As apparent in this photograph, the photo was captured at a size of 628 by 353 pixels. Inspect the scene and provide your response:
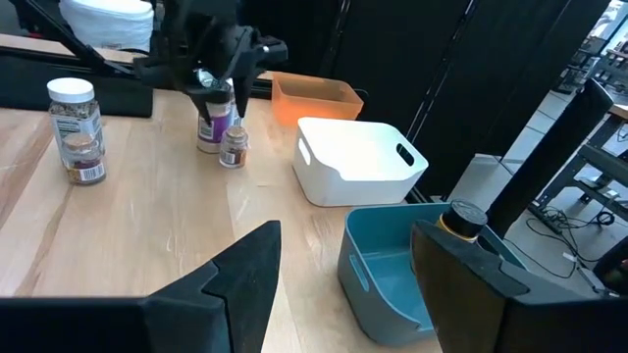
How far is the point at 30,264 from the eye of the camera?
308 millimetres

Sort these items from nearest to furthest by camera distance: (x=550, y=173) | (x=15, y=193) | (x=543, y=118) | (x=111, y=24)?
1. (x=15, y=193)
2. (x=550, y=173)
3. (x=111, y=24)
4. (x=543, y=118)

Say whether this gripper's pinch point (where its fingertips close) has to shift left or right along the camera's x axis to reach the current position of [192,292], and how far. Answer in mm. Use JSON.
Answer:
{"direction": "left", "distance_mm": 34}

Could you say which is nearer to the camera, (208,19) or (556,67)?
(208,19)

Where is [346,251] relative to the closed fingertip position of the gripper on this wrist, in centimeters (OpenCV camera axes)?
(2.3, 6.3, 24.2)

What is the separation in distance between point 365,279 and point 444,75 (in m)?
1.47

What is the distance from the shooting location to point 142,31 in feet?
6.22

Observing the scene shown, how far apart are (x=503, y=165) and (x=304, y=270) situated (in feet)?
9.74

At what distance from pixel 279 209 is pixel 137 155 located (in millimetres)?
228

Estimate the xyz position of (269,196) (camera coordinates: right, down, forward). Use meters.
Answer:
(-0.071, 0.028, 0.474)

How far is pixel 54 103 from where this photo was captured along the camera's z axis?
14.72 inches

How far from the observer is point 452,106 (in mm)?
1660

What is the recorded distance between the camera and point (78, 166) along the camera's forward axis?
1.217 ft

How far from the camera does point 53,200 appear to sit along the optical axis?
14.61 inches

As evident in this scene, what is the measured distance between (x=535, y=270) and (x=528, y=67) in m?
1.12

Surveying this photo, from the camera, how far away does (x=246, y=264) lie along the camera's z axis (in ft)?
0.24

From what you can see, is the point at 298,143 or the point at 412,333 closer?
the point at 412,333

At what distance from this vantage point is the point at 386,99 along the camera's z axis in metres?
1.55

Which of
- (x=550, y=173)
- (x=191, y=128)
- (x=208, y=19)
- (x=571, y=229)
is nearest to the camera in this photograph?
(x=208, y=19)

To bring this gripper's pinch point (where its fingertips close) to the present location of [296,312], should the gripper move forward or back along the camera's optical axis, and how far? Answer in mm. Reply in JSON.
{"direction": "forward", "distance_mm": 231}

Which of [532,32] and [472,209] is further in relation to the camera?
[532,32]

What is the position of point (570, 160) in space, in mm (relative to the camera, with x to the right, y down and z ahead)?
(1828, -128, 2270)

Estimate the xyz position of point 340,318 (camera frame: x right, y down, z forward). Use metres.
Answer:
(0.026, 0.153, 0.347)

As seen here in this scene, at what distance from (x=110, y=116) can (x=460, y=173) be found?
1.95 m

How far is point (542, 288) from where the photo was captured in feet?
0.20

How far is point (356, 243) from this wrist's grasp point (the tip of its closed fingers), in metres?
0.31

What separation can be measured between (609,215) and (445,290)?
3.35m
